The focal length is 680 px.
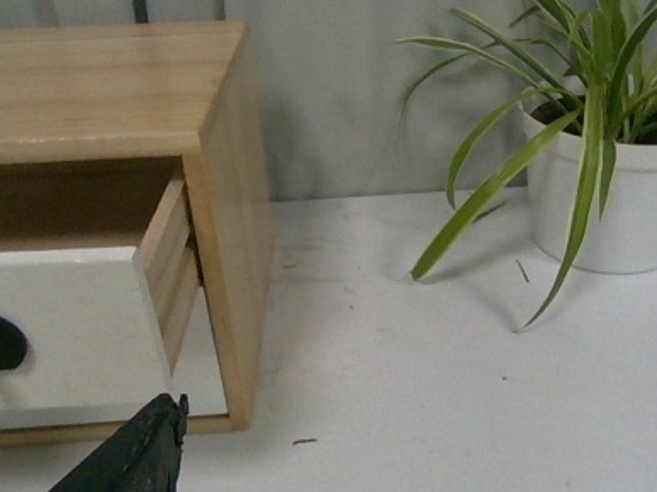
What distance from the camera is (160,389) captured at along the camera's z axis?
0.321 m

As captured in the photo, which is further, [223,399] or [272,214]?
[272,214]

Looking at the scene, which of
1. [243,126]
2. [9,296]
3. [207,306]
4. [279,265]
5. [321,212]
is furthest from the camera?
[321,212]

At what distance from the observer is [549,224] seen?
25.30 inches

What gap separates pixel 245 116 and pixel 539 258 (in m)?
0.316

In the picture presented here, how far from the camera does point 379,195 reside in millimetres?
787

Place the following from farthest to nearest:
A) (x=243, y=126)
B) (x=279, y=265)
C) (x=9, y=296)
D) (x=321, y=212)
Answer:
(x=321, y=212)
(x=279, y=265)
(x=243, y=126)
(x=9, y=296)

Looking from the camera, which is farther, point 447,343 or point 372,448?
point 447,343

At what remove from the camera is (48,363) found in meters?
0.311

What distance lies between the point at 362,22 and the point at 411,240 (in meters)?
0.225

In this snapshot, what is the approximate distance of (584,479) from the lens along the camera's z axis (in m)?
0.435

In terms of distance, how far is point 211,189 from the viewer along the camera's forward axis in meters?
0.378

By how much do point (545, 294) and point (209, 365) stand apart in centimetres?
32.1

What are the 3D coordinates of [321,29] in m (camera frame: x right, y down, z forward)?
(-0.006, -0.217, 0.678)

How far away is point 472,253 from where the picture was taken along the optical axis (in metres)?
0.668

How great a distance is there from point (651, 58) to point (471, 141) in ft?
0.619

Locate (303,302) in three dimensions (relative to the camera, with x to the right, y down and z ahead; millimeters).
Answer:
(-22, 52, 619)

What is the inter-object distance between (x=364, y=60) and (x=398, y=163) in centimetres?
12.8

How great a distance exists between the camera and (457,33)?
68.4 cm

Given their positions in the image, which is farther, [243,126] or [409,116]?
[409,116]

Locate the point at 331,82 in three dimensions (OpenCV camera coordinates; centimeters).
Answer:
(0.4, -17.1, 70.8)

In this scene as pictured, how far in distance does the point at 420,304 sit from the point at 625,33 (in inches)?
11.63

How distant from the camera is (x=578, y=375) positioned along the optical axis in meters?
0.518
